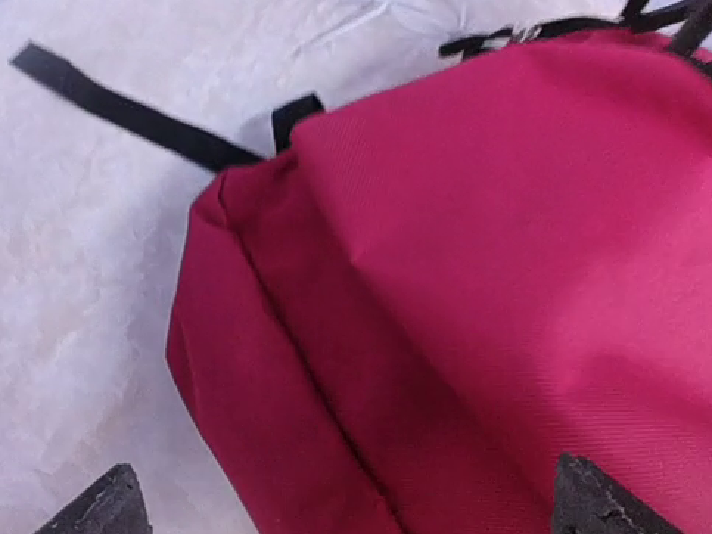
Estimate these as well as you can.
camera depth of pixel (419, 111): 16.9cm.
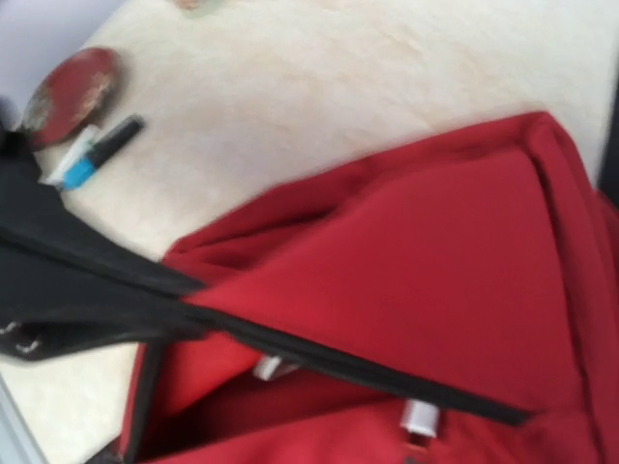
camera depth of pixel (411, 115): 39.1cm.
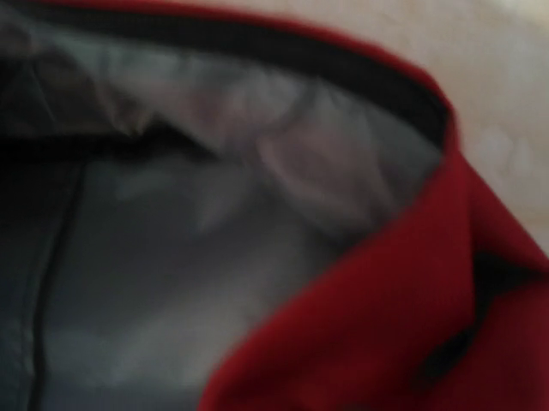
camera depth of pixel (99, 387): 18.6cm.
